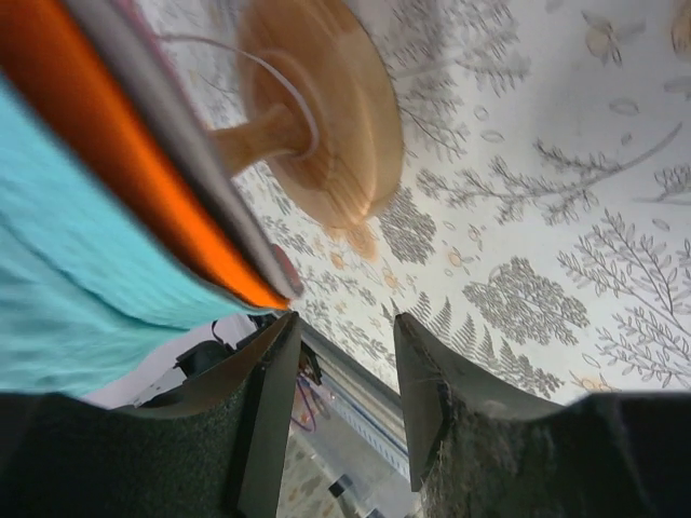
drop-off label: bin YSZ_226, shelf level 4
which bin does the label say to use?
YSZ_226

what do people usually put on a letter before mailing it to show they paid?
a postage stamp

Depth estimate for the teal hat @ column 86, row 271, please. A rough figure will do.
about 7 inches

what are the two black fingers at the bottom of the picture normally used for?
gripping and picking things up

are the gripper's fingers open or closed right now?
they're open, with a gap between the tips.

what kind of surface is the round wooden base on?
it's on a white surface printed with grey leaves and plants.

